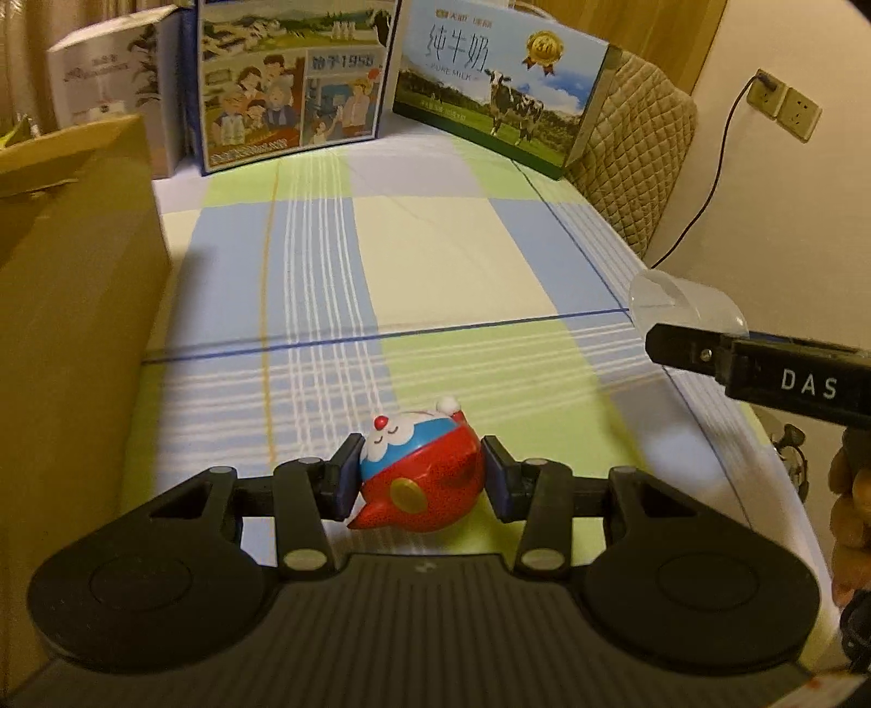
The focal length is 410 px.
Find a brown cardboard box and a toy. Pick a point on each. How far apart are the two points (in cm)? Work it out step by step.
Brown cardboard box: pixel (83, 249), depth ≈ 13.4 cm
Toy: pixel (422, 465), depth ≈ 11.9 cm
Gap in the image plane ≈ 17.7 cm
Depth gap = 13.4 - 11.9 = 1.5 cm
Distance = √(gap in the image plane² + depth gap²) = √(17.7² + 1.5²) = 17.8 cm
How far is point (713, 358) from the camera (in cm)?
13.7
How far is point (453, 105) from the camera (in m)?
0.49
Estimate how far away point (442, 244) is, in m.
0.34
